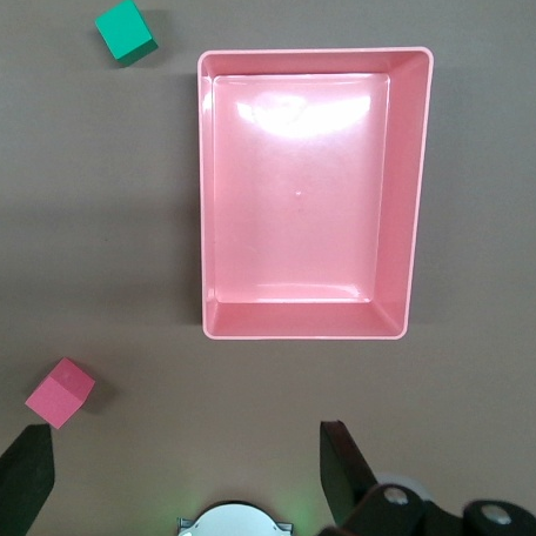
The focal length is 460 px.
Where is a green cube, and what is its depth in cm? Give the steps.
Pixel: (128, 38)
Opposite edges: (107, 43), (145, 22)
Span in the image = √((145 - 107)² + (43 - 22)²) = 43 px
True span ≈ 4.9 cm
Depth = focal length · true span / span in the image = 460 · 4.9 / 43 = 52.4 cm
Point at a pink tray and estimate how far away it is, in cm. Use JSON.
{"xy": [314, 132], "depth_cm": 57.6}
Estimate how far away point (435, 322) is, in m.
0.64
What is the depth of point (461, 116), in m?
0.56
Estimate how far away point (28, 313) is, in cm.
65.8
